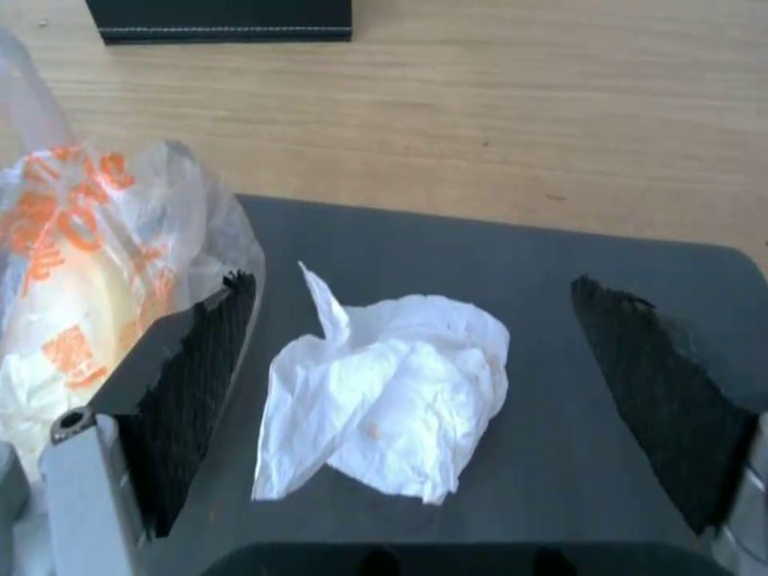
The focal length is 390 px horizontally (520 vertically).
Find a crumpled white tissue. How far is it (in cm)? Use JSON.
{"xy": [393, 392], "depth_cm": 13.8}
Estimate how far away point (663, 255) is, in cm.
22.9
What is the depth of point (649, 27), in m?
0.351
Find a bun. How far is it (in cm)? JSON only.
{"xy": [88, 264], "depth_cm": 12.1}
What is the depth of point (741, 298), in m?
0.218
